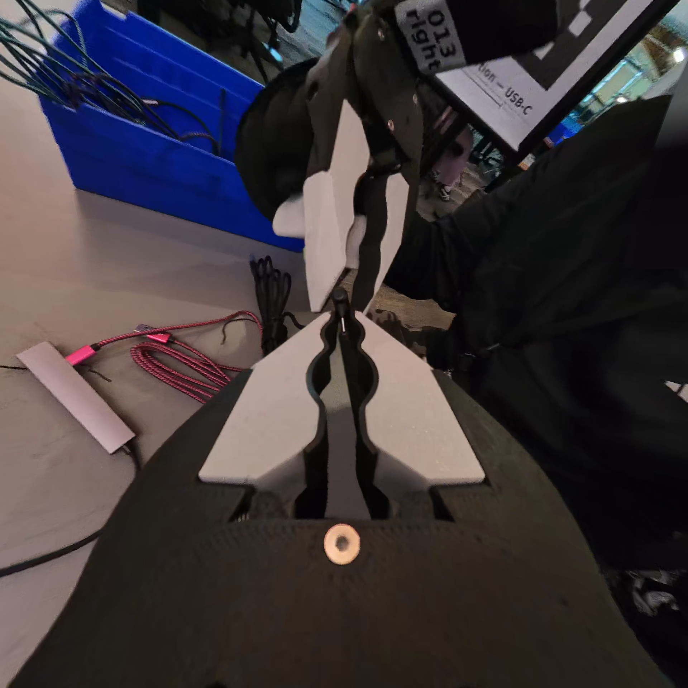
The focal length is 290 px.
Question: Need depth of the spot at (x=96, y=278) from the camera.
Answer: about 28.4 cm

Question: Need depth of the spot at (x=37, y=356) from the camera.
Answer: about 22.7 cm

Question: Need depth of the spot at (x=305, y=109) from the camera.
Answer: about 15.2 cm

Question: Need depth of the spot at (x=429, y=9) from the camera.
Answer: about 14.2 cm

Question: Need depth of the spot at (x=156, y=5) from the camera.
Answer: about 127.4 cm

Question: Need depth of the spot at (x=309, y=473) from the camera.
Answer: about 7.2 cm

